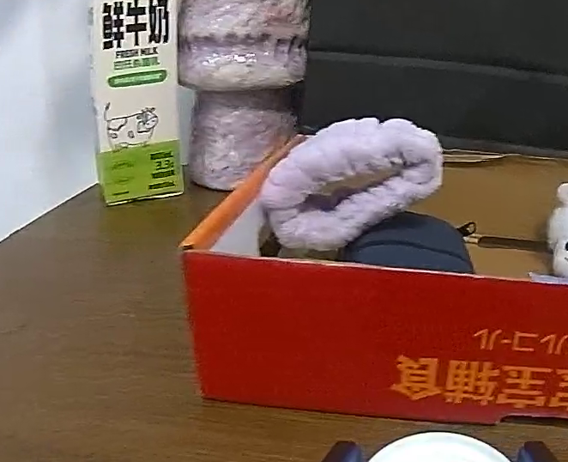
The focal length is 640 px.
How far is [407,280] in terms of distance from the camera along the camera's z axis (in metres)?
0.23

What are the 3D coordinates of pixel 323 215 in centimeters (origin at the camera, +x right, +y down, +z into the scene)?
(2.1, -0.8, 34.0)

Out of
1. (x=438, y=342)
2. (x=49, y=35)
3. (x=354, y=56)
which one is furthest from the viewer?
(x=49, y=35)

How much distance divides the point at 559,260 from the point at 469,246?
7.5cm

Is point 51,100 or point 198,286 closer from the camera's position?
point 198,286

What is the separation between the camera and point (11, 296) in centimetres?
39.0

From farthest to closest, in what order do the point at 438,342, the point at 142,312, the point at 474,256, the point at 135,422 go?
1. the point at 474,256
2. the point at 142,312
3. the point at 135,422
4. the point at 438,342

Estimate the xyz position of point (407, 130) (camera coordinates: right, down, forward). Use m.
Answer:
(0.065, -0.054, 0.337)

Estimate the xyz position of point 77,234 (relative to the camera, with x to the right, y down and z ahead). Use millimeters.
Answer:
(-166, -1, 493)

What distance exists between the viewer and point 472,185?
439 mm

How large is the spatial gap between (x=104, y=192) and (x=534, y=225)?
359 mm

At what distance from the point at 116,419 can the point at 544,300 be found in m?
0.19

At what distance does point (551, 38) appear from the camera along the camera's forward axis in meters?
0.46

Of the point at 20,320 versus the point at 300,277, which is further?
the point at 20,320

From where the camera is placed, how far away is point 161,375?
300 mm

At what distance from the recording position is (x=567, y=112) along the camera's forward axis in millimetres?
475

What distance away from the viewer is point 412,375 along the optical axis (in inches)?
9.73

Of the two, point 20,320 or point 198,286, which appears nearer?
point 198,286

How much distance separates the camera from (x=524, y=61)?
1.559ft

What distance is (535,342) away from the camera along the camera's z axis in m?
0.23

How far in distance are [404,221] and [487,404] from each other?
0.447 feet

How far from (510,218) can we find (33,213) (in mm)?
607

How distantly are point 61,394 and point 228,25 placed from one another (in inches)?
13.39
